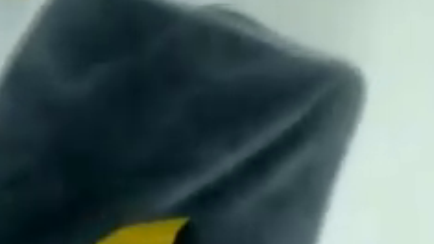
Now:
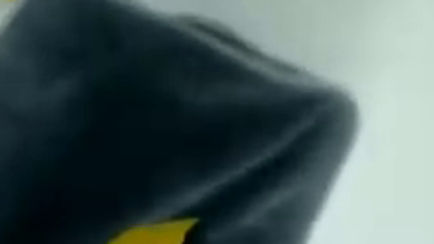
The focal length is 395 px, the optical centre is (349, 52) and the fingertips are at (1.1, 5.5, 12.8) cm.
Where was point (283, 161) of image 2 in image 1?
[303, 132]
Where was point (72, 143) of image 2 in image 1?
[108, 127]
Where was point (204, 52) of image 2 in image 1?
[228, 35]
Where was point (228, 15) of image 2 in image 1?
[245, 3]
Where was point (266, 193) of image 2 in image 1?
[291, 159]
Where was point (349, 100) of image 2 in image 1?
[356, 74]
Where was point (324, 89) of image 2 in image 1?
[334, 63]
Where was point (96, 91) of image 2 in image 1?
[128, 78]
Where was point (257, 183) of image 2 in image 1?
[283, 151]
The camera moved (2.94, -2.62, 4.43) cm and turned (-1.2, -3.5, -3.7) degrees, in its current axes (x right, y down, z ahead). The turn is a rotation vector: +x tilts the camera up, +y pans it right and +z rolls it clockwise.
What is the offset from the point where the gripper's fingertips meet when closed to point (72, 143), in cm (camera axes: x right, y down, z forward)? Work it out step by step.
Match in image 1: (108, 127)
Lens distortion: too large to triangulate
Depth ≈ 23.8 cm
Right of the camera ≈ -20.9 cm
Down from the camera ≈ 6.9 cm
From the fingertips = (right, down, depth) − fingertips = (-20.9, 6.9, 23.8) − (1.1, 5.5, 12.8) = (-22.0, 1.4, 11.0) cm
Between the fingers? no
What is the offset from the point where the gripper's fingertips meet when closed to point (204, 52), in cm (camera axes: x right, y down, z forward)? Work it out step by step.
Match in image 1: (228, 35)
Lens distortion: small
Corrected for the turn = (228, 35) rotated by (1.2, 3.5, 3.7) degrees = (255, 20)
Shift in x = 255 − 204 = 51 px
Pixels from centre = 255 − 349 = -94 px
Depth = (focal length × move right − pixels from centre × move ahead) ÷ shift = (395 × 2.94 − (-94) × 4.43) ÷ 51 = (1161.3 − (-416.42)) ÷ 51 = 1577.72 ÷ 51 = 30.9 cm
Right of the camera ≈ -12.0 cm
Down from the camera ≈ 0.0 cm
From the fingertips = (right, down, depth) − fingertips = (-12.0, 0.0, 30.9) − (1.1, 5.5, 12.8) = (-13.1, -5.5, 18.1) cm
Between the fingers? no
